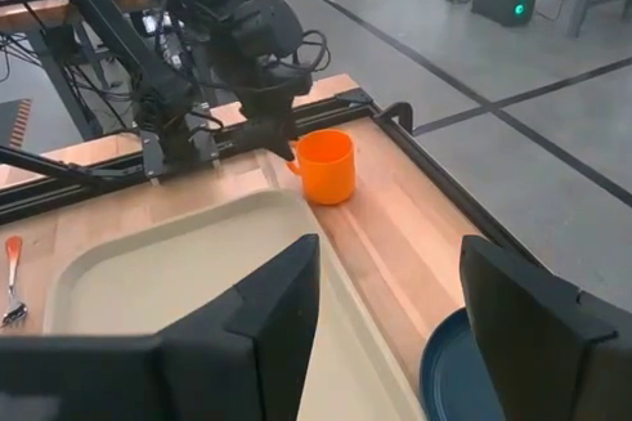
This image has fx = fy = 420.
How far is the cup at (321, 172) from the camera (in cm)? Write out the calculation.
Real size ≈ 11.5 cm
Endpoints: (321, 130), (321, 204)
Apparent size = 204 - 130 = 74 px
Depth = focal length · real size / apparent size = 420 · 11.5 / 74 = 65.3 cm
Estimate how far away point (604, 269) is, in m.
1.637
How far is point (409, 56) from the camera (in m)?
3.155
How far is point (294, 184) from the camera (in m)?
0.698
